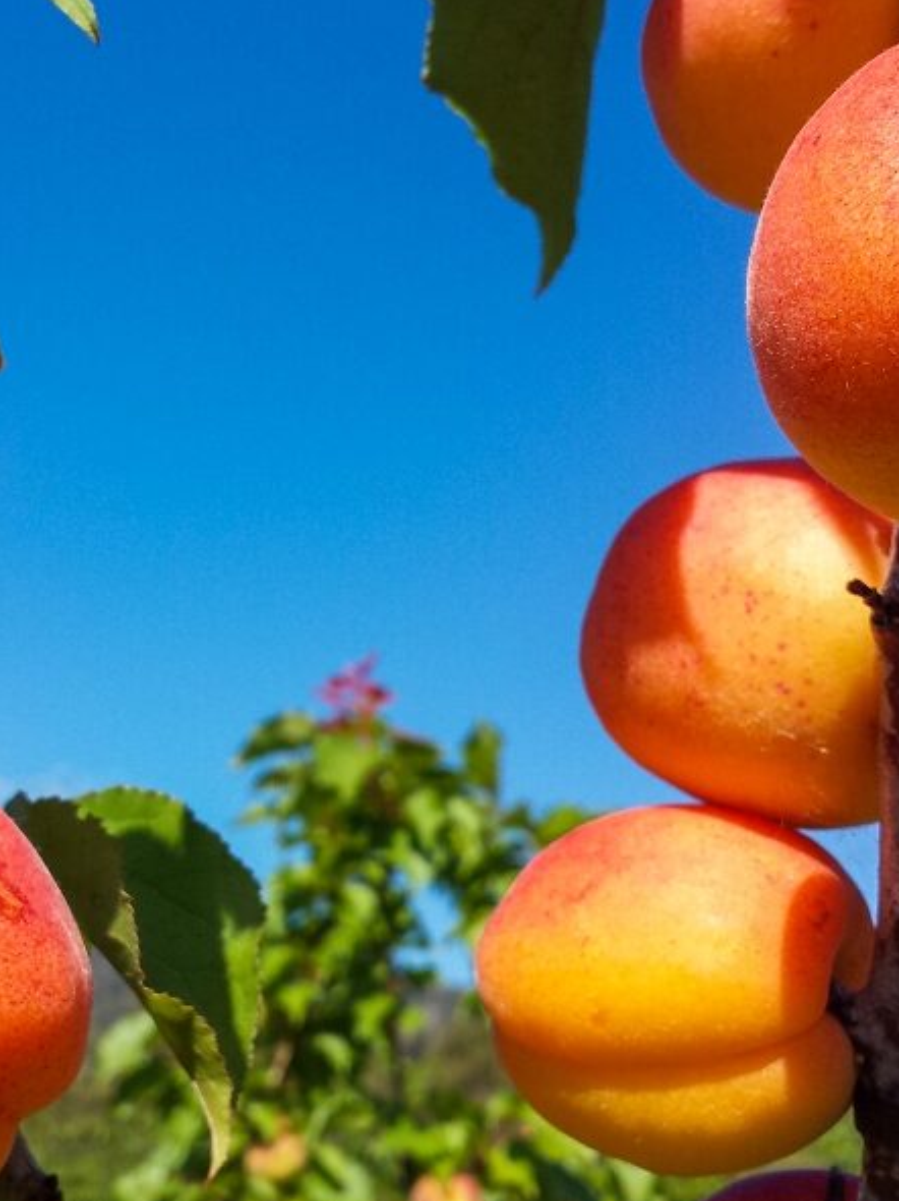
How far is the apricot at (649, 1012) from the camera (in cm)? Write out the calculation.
Opposite edges: (474, 965), (871, 965)
Real size ~ 4.5 cm
Size in pixels = 871 - 474 = 397 px
Focal length ~ 1700 px
Depth = focal length * real size / size in pixels = 1700 * 4.5 / 397 = 19.3 cm
